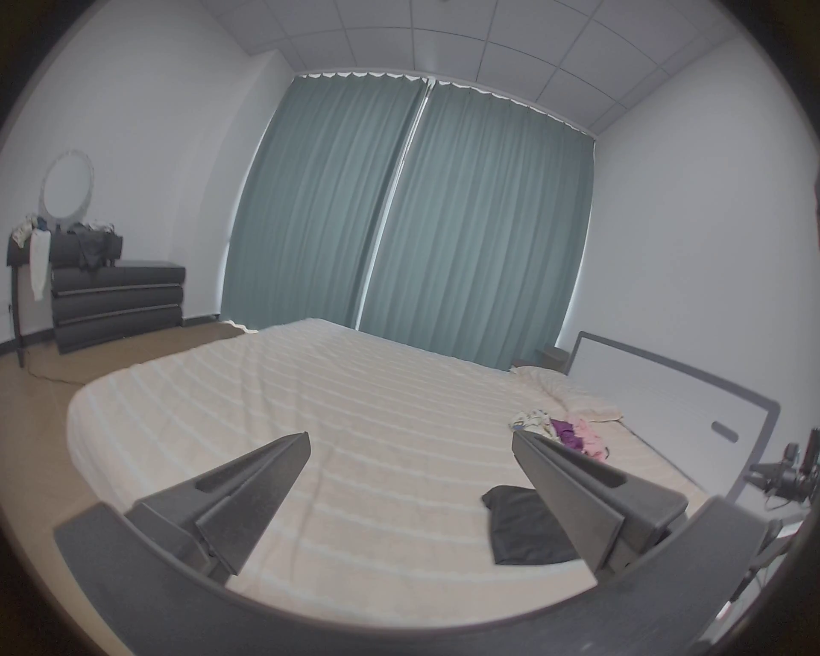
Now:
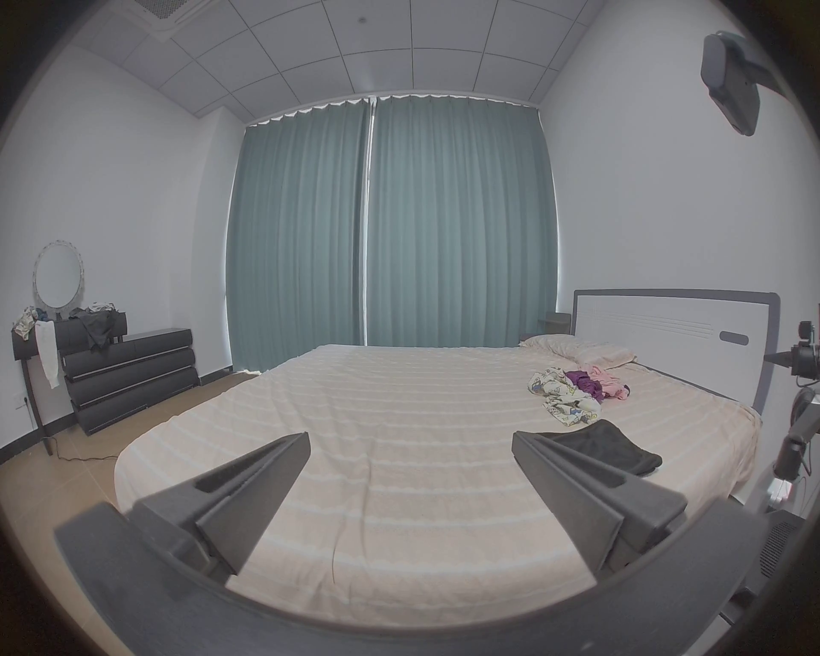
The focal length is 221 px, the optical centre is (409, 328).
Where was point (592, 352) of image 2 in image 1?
[582, 400]
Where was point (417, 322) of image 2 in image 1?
[414, 319]
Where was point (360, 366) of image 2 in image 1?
[343, 352]
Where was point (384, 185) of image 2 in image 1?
[418, 170]
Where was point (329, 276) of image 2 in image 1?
[338, 249]
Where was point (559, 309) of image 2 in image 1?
[559, 344]
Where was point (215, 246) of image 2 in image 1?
[231, 189]
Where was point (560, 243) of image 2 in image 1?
[579, 279]
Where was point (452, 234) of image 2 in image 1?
[474, 239]
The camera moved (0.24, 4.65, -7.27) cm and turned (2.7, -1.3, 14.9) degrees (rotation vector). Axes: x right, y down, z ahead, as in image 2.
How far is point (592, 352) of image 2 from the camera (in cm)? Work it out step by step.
In image 1: (582, 400)
Lens distortion: too large to triangulate
Estimated depth ≈ 98.6 cm
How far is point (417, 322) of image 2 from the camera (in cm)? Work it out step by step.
In image 1: (414, 319)
Lens distortion: small
Corrected for the turn = (414, 319) rotated by (-2.7, 1.3, -14.9) degrees = (418, 328)
Disparity in y = 328 − 322 = 6 px, too small to triangulate
Estimated depth ≈ 189.1 cm
